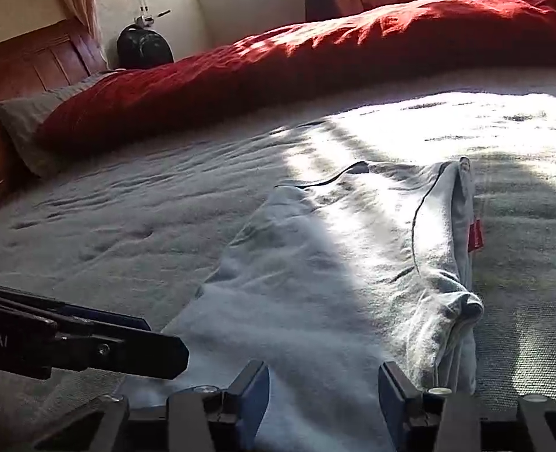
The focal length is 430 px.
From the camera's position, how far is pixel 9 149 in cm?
134.2

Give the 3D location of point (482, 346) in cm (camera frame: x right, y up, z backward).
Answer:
(10.1, -5.9, -19.4)

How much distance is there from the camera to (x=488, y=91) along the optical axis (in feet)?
1.893

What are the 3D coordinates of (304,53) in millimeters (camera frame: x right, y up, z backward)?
(47, 356, -846)

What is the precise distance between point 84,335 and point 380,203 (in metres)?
0.231

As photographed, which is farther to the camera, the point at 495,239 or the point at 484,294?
the point at 495,239

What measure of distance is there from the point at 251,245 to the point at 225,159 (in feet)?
1.161

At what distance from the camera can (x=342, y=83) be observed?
83.1 cm

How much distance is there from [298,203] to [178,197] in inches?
8.93

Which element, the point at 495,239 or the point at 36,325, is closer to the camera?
the point at 36,325

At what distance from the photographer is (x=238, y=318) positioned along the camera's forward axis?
25.7cm

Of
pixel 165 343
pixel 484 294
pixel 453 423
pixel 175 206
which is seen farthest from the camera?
pixel 175 206

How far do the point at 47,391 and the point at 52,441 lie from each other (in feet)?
0.795

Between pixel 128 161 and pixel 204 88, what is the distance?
0.236 metres

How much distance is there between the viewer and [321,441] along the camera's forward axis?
16.5cm

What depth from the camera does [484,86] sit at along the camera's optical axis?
0.605m

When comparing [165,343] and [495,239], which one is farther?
[495,239]

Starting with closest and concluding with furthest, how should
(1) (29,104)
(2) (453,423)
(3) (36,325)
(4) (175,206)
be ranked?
1. (2) (453,423)
2. (3) (36,325)
3. (4) (175,206)
4. (1) (29,104)

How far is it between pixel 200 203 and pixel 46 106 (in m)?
1.260

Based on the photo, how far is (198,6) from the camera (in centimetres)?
264.4

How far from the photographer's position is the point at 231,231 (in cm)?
39.7

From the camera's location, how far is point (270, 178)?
1.591 ft

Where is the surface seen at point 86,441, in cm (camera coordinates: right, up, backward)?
(-4.0, -4.2, -7.5)
